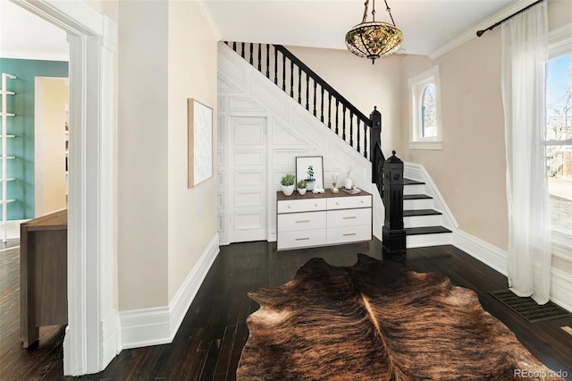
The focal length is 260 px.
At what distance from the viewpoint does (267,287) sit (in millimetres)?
2736

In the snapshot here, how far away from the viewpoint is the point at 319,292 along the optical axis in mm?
2562

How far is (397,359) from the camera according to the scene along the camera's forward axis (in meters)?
1.69

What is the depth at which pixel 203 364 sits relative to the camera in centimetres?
175

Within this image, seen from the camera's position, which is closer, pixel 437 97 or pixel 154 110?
pixel 154 110

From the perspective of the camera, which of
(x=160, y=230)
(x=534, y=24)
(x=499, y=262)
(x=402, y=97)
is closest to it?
(x=160, y=230)

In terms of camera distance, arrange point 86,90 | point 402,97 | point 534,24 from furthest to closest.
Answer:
point 402,97 → point 534,24 → point 86,90

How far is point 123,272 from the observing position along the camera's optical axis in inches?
75.7

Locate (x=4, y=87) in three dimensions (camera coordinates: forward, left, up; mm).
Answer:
(3748, 4081, 1499)

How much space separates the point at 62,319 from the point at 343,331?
208 centimetres

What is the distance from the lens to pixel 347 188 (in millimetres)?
4164

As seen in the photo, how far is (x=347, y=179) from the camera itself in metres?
4.22

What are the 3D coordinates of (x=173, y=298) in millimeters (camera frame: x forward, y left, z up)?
(2102, 913, -877)

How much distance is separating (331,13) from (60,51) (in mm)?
4000

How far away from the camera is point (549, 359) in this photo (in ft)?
5.79

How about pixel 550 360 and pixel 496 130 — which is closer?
pixel 550 360

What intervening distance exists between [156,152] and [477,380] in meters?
2.56

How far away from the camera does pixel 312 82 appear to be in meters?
5.11

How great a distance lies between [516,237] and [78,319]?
3960 mm

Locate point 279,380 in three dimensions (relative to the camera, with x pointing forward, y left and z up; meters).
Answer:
(1.55, 0.04, -1.14)

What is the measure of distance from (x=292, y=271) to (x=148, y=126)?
2.17 metres

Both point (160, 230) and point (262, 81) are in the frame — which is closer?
point (160, 230)

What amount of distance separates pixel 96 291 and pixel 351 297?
2075 millimetres
